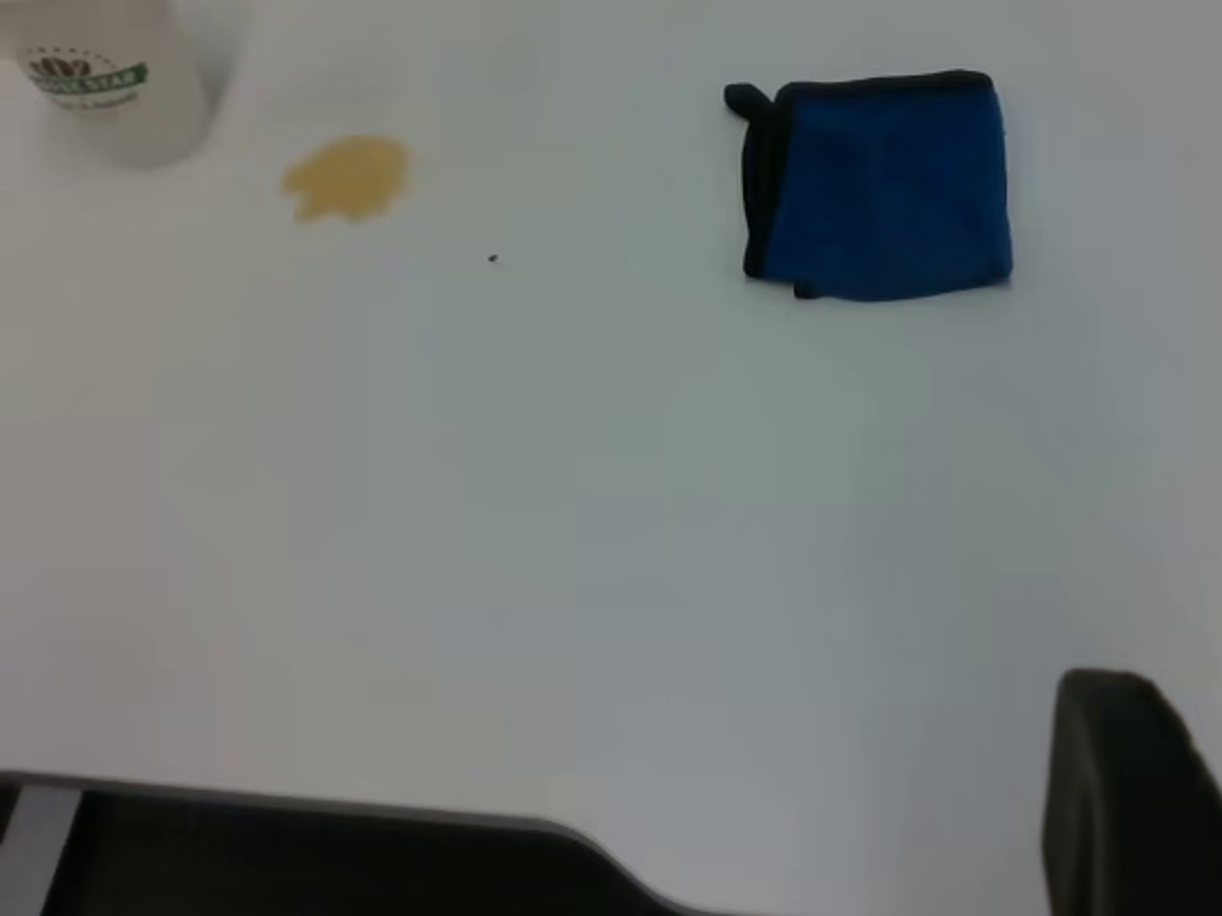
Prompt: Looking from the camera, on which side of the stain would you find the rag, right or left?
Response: right

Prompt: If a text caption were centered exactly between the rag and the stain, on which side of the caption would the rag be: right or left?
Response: right

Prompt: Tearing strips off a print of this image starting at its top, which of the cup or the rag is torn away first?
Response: the cup

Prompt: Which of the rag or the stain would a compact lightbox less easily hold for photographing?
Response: the rag

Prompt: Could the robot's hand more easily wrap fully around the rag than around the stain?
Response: no

